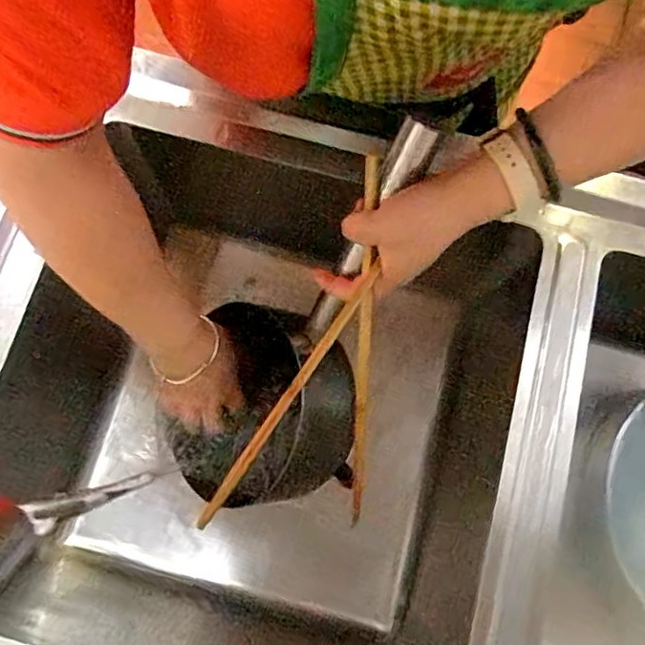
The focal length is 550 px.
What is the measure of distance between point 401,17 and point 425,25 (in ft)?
0.042

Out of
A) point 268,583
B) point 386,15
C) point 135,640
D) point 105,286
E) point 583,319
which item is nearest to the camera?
point 386,15

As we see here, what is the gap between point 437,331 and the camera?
677 millimetres

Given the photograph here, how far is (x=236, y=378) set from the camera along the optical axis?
541 millimetres

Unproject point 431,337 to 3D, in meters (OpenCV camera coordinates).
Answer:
(0.134, 0.019, 0.680)

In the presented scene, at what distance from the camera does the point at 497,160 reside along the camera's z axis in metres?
0.355

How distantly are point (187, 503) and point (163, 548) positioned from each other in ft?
0.186

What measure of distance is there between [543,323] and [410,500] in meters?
0.289

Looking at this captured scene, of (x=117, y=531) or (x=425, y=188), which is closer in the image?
(x=425, y=188)

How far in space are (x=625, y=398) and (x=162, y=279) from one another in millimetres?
554

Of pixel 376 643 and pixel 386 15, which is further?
pixel 376 643

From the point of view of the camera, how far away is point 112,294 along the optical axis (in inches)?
15.75

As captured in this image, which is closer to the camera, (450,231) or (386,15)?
(386,15)

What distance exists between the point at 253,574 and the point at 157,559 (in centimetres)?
11.0

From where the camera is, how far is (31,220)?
34.9cm

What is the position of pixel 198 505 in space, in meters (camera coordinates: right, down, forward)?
(-0.141, 0.208, 0.635)

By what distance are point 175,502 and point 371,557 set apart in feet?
0.759

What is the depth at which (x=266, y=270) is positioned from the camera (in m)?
0.696

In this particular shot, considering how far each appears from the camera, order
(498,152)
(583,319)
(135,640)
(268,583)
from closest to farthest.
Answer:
(498,152), (583,319), (135,640), (268,583)

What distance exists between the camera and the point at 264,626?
2.045 ft

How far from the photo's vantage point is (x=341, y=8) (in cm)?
24.7

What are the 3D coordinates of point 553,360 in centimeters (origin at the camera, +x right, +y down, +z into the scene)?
(18.8, 3.1, 45.0)

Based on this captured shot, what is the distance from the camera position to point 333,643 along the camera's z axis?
0.610m
